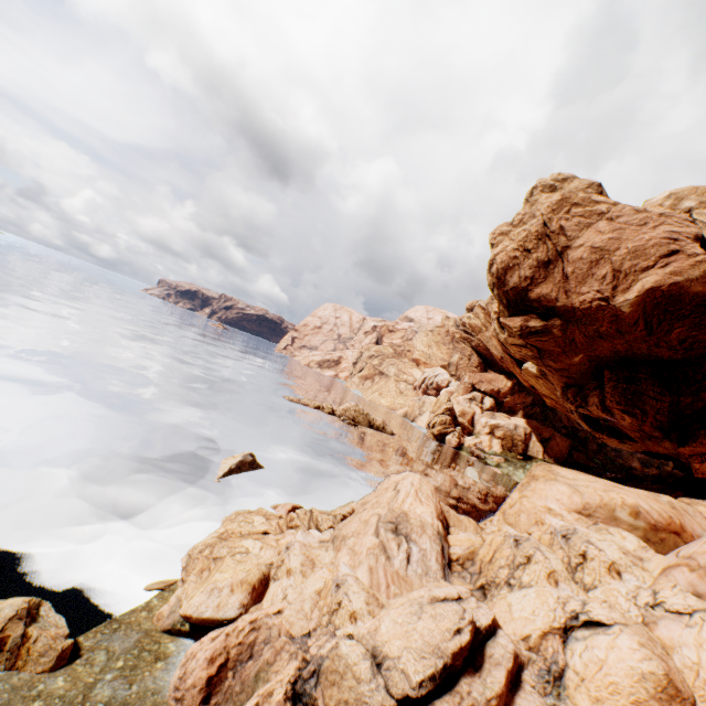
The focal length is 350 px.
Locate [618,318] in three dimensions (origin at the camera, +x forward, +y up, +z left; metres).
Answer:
(30.80, 3.03, -23.15)

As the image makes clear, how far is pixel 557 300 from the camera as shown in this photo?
113 ft

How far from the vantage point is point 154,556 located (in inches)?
480

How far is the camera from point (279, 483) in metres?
21.6

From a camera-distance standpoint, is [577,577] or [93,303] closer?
[577,577]

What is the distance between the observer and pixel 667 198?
39.6 metres

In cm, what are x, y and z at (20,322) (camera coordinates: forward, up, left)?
(3584, 308, 3377)

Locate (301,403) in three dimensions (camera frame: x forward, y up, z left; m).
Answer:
(49.09, -6.98, 7.13)

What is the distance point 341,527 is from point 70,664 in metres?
6.79

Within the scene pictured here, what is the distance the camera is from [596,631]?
6.84 meters

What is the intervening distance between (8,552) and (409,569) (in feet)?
37.8

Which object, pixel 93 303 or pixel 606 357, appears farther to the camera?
pixel 93 303

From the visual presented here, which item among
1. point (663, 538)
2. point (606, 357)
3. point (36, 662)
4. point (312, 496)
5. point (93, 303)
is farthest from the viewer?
point (93, 303)

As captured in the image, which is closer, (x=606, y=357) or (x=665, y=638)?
(x=665, y=638)

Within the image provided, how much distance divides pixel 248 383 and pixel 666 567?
4742cm

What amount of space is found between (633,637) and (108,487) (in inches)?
698

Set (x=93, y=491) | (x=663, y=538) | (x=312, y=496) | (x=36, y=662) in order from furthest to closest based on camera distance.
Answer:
(x=312, y=496), (x=93, y=491), (x=663, y=538), (x=36, y=662)

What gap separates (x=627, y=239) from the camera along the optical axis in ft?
101

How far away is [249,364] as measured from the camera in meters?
69.6

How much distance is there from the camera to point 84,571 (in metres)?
10.5

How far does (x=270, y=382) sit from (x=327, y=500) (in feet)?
127

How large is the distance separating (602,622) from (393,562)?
14.0ft

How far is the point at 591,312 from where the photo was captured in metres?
32.1
